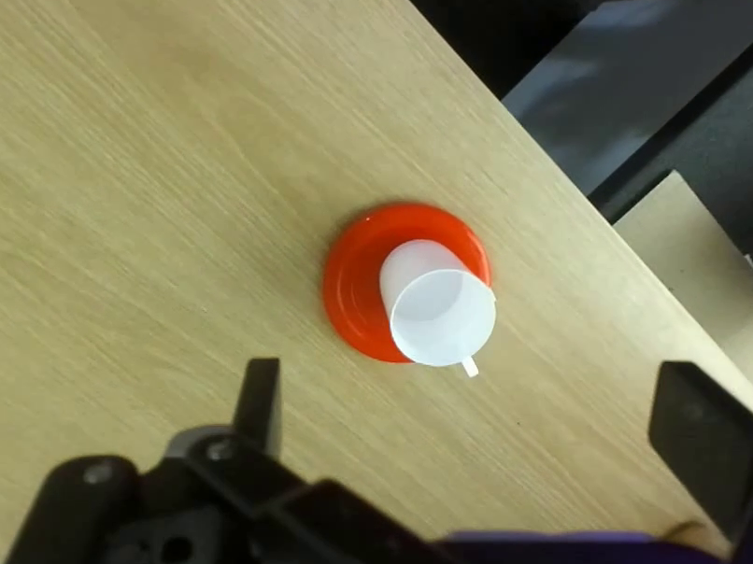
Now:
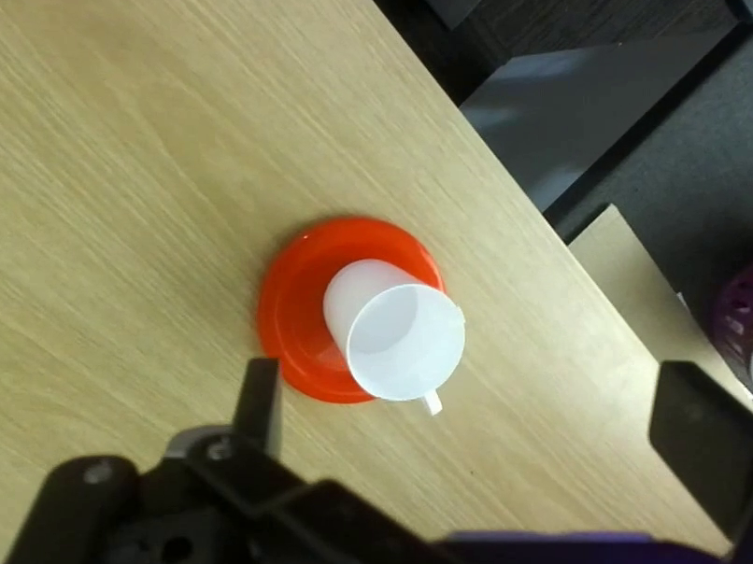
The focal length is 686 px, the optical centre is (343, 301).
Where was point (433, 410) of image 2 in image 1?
[471, 374]
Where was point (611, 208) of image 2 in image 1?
[674, 174]
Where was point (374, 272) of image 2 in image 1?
[422, 251]
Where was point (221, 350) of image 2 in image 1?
[293, 316]
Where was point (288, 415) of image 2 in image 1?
[351, 372]
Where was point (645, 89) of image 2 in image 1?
[720, 48]
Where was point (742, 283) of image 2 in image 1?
out of view
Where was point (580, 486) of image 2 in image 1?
[623, 440]
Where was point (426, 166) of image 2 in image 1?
[471, 155]
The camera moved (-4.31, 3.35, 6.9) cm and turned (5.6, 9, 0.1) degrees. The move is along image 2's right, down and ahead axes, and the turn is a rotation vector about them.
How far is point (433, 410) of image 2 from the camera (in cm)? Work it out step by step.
Match in image 1: (471, 374)
Lens distortion: small
Without the rotation = (471, 374) rotated by (-5.6, -9, -0.1) degrees = (363, 441)
Disparity in x = 363 − 433 = -70 px
Pixels from centre = 363 − 343 = 20 px
Depth = (focal length × move right − pixels from centre × move ahead) ÷ disparity = (686 × (-4.31) − 20 × 6.9) ÷ (-70) = (-2956.66 − 138) ÷ (-70) = -3094.66 ÷ (-70) = 44.2 cm
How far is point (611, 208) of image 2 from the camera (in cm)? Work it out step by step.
Match in image 1: (674, 174)
Lens distortion: small
Without the rotation = (674, 174) rotated by (-5.6, -9, -0.1) degrees = (546, 247)
Disparity in x = 546 − 611 = -65 px
Pixels from centre = 546 − 343 = 203 px
Depth = (focal length × move right − pixels from centre × move ahead) ÷ disparity = (686 × (-4.31) − 203 × 6.9) ÷ (-65) = (-2956.66 − 1400.7) ÷ (-65) = -4357.36 ÷ (-65) = 67.0 cm
